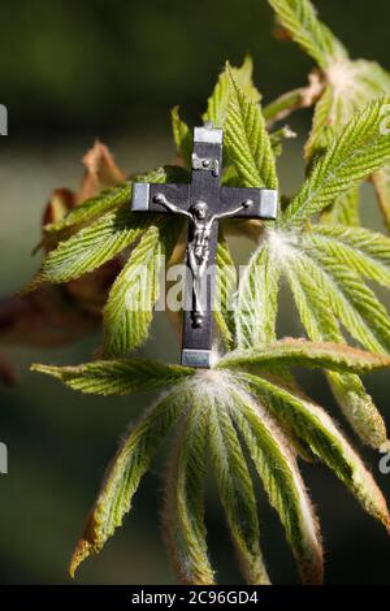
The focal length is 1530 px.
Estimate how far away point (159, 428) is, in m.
0.32
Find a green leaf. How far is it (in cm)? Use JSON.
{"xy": [282, 485], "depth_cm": 31.1}
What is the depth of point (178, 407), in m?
0.32
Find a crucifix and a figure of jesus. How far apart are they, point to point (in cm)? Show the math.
Crucifix: pixel (204, 230), depth ≈ 32.2 cm
Figure of jesus: pixel (199, 245), depth ≈ 32.0 cm
Offset across the image ≈ 0.3 cm
Depth offset = 32.2 − 32.0 = 0.2 cm
Total distance = √(offset across the image² + depth offset²) = √(0.3² + 0.2²) = 0.4 cm
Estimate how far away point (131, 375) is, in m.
0.31
